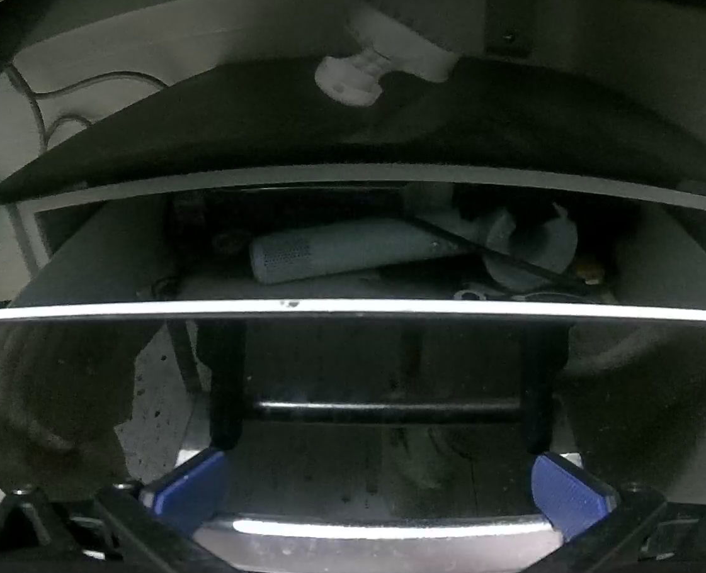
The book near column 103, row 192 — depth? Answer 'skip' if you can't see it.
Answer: skip
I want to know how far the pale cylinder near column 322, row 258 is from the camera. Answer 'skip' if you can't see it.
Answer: 0.294 m
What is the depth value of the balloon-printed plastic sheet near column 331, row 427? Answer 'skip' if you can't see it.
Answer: skip
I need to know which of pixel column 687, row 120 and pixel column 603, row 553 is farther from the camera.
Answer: pixel column 687, row 120
